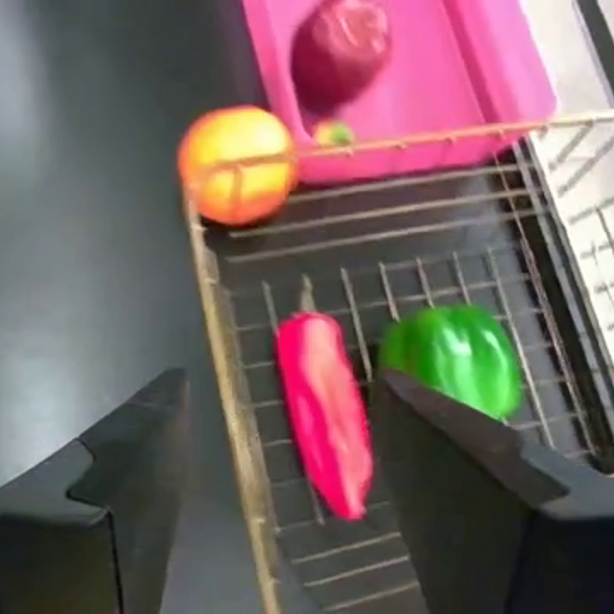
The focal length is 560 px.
To start with the leftmost of the two items in the image, which should the arm pick up, the red chilli at pixel (x=321, y=410) or the green pepper at pixel (x=454, y=355)? the red chilli
To set a cup at the far right of the pair in the image, next to which object should it go, the green pepper at pixel (x=454, y=355) or the dark red fruit at pixel (x=338, y=41)? the green pepper
If I crop the image to keep only what lies right of the gripper, will the dark red fruit at pixel (x=338, y=41) still be in the crop? yes
